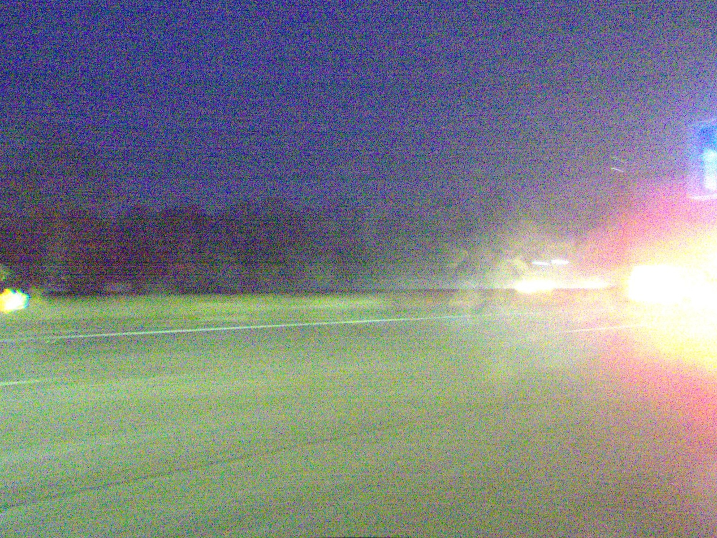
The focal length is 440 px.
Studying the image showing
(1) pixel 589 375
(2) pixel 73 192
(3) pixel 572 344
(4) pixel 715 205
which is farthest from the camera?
(2) pixel 73 192

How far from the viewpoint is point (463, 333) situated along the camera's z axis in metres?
10.1

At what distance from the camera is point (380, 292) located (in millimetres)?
14516

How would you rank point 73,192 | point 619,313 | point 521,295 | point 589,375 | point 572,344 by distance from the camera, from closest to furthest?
point 589,375 < point 572,344 < point 619,313 < point 521,295 < point 73,192

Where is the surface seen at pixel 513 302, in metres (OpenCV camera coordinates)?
(6.18, 1.30, 17.49)

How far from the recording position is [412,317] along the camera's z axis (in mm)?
13299

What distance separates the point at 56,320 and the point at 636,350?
12100 mm

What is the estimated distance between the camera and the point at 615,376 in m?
6.35

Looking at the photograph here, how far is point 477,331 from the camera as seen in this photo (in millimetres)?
10421

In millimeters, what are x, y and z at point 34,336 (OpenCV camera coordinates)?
(-6371, 1267, 8725)

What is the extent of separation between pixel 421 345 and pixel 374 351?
1266mm

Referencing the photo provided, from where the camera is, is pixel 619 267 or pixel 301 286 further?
pixel 619 267

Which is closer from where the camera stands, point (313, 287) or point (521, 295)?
point (313, 287)

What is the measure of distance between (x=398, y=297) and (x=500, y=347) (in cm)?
662

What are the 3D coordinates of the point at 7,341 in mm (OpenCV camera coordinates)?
(-6508, 1302, 8250)

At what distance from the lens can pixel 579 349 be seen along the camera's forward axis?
8527mm

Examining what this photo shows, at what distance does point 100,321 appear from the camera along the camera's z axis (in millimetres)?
10125

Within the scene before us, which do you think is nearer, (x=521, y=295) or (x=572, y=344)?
(x=572, y=344)

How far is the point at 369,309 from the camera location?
46.0 feet

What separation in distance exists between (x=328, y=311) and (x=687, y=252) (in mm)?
19132

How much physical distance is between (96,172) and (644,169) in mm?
35133

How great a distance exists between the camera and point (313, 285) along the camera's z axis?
16332 millimetres

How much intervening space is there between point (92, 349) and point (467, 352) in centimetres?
651
